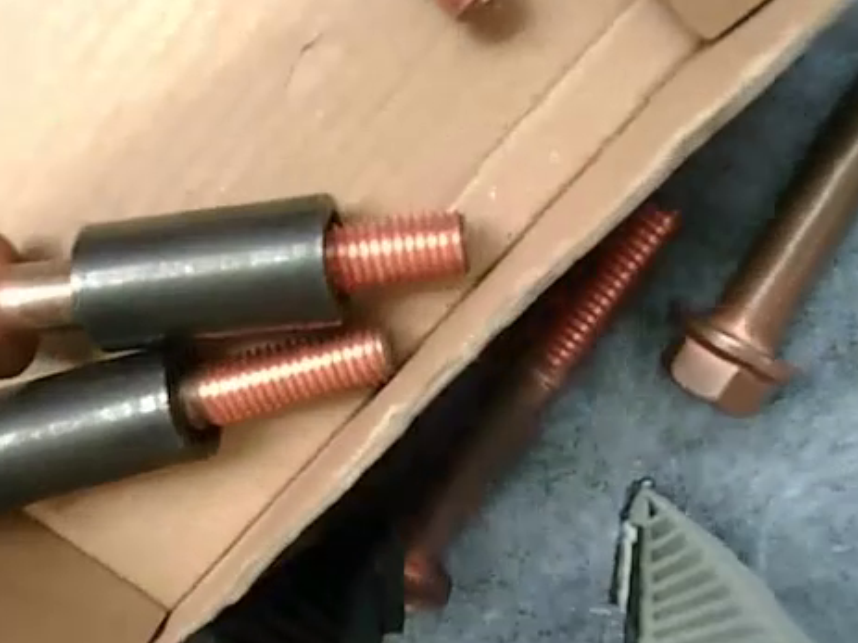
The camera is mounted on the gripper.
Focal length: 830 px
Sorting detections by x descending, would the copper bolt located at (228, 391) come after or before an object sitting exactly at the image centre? After
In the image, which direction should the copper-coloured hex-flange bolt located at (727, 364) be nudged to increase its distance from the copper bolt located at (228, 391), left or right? Right
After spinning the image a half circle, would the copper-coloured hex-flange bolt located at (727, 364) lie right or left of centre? Left
